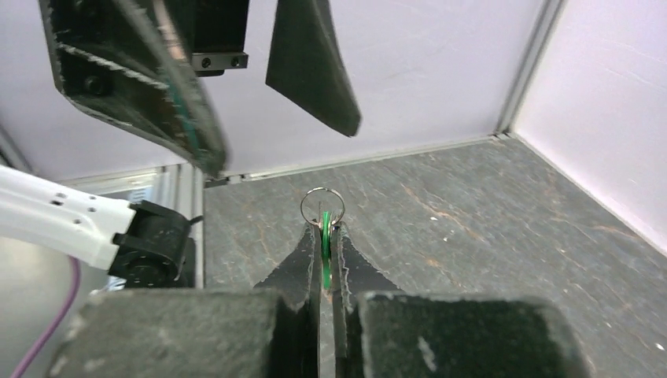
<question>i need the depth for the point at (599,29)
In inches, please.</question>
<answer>23.8 inches or so.</answer>
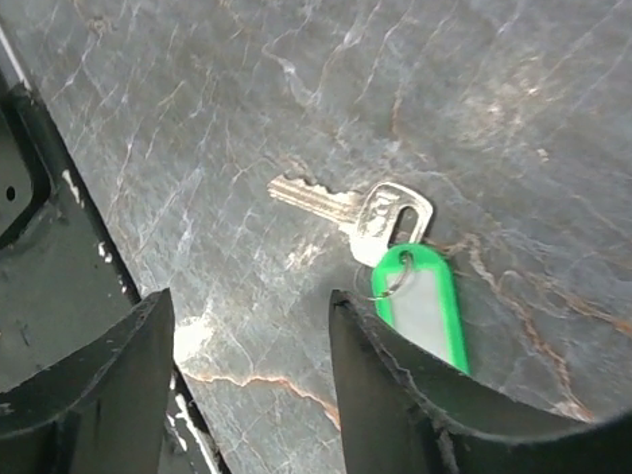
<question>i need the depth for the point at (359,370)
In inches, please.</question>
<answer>4.3 inches or so.</answer>
